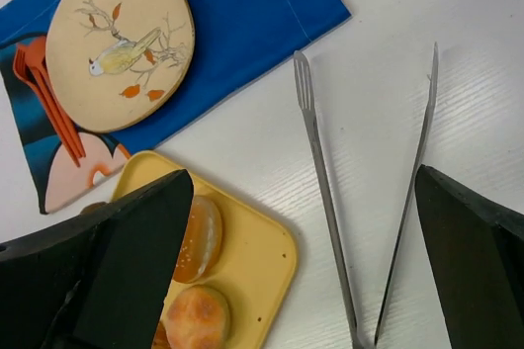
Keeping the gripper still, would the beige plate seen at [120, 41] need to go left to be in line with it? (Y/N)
N
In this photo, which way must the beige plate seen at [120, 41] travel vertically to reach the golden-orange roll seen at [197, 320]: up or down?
down
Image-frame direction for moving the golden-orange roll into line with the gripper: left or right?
right
